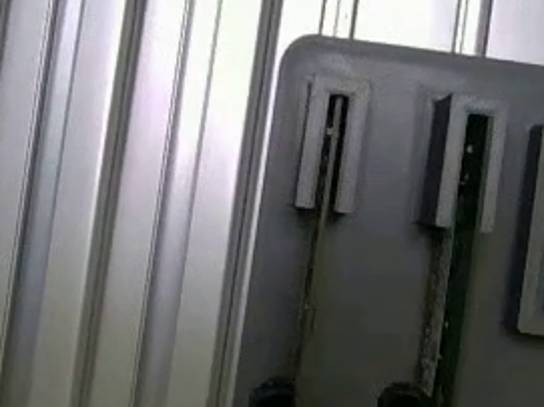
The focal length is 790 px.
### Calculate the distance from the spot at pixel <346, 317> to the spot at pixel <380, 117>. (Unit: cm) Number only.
5.8

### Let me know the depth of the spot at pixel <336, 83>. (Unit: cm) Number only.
20.2

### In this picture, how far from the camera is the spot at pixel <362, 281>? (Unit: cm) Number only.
22.4

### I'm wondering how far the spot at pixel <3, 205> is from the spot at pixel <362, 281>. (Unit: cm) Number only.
10.6

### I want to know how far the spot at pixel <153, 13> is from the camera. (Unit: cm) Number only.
23.2

